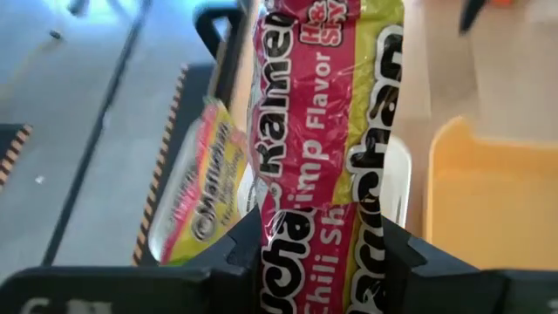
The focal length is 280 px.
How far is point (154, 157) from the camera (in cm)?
141.6
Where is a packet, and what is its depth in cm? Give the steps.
Location: (328, 42)
Endpoints: (250, 100), (396, 106)
Size in the image = sqrt((396 - 250)^2 + (106 - 100)^2) = 146 px
Actual size: about 3.6 cm
Depth = focal length * actual size / size in the image = 280 * 3.6 / 146 = 6.9 cm
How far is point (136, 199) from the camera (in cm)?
134.7
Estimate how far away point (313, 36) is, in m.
0.07
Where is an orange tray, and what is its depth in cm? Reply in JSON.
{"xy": [491, 213], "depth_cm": 24.7}
